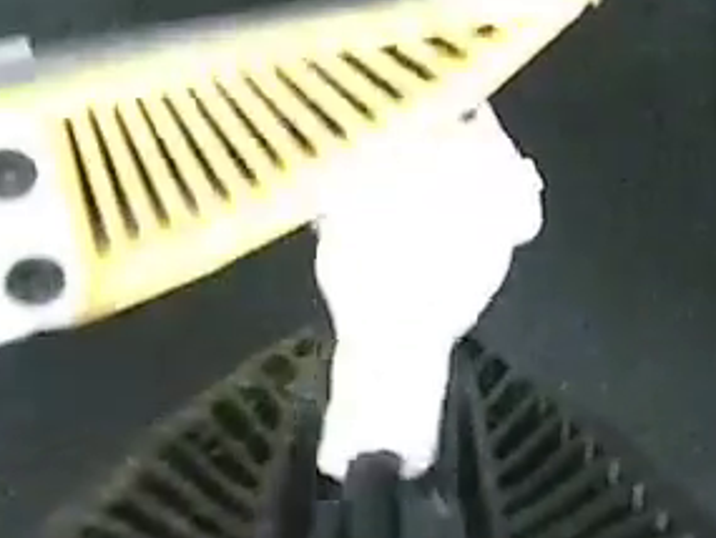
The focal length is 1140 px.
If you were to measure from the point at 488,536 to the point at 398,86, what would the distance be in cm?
4.8

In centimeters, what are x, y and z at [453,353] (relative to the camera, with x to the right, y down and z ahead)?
(1.0, 0.9, 12.3)

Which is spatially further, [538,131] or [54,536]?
[538,131]

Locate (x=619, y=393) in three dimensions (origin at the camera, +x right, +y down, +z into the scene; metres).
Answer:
(0.059, 0.028, 0.256)

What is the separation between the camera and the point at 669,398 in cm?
25.6

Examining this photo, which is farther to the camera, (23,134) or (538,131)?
(538,131)

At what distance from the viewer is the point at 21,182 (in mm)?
103

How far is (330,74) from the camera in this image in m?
0.120

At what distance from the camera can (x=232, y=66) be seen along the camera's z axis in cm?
11.7

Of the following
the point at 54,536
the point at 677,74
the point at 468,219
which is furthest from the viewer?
the point at 677,74

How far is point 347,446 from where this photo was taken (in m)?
0.121

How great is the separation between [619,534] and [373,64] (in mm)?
54

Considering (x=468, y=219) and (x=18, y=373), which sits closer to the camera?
(x=468, y=219)

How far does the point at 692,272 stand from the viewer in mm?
245

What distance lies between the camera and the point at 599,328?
9.88 inches

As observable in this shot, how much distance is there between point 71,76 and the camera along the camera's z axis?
4.37 inches

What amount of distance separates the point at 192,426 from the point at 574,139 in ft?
0.463

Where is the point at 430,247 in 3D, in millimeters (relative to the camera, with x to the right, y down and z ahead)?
(8, -2, 120)

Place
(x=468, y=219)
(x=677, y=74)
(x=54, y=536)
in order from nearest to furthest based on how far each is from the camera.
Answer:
(x=54, y=536)
(x=468, y=219)
(x=677, y=74)

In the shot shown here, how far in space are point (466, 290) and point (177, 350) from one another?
0.146m

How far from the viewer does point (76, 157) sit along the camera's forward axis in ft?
0.355

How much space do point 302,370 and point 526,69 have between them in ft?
0.415
